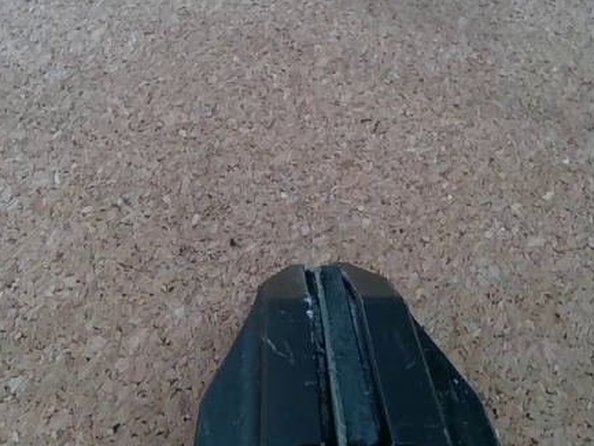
Q: Which one is closer to the lens, the surface at (18, 262) or the surface at (482, 169), in this image? Answer in a sentence.
A: The nearer one is the surface at (18, 262).
Q: closer one? the surface at (483, 41) / the surface at (174, 216)
Answer in a sentence.
A: Pretty sure it's the surface at (174, 216).
Q: Tell me the distance from the viewpoint to the surface at (188, 162). Answer in metres. Tell me briefly.
A: Close to 0.130 m.
Q: From the camera, how far is the surface at (476, 158)? Answer in metres. Tell me briefly.
A: Estimated at 0.136 m.
Q: Give me the depth of the surface at (29, 196). Answer in metres. Tell me briefly.
A: Depth: 0.122 m.
